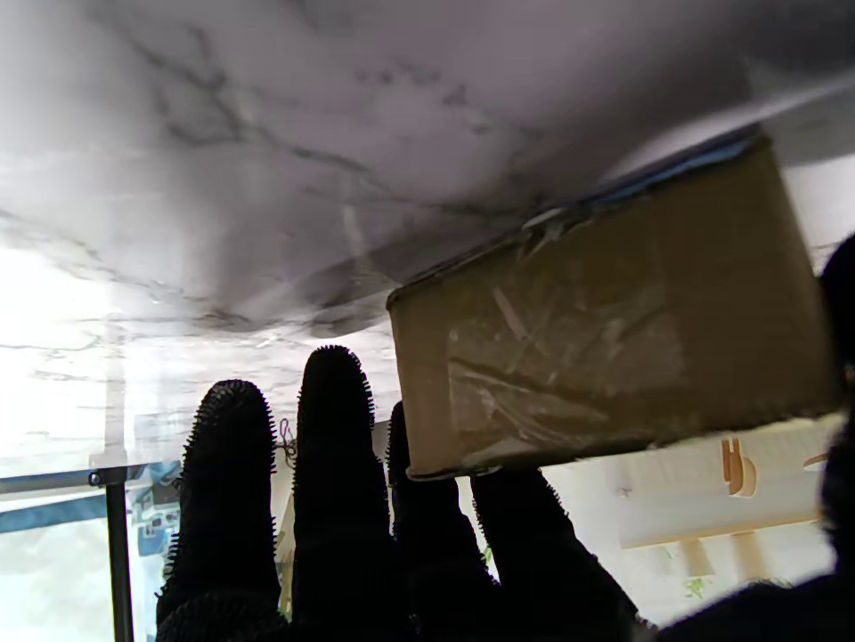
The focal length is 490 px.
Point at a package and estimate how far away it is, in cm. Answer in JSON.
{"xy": [615, 335], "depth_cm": 7.4}
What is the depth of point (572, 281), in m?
0.078
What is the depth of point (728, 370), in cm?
6.6
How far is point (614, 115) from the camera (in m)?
0.066
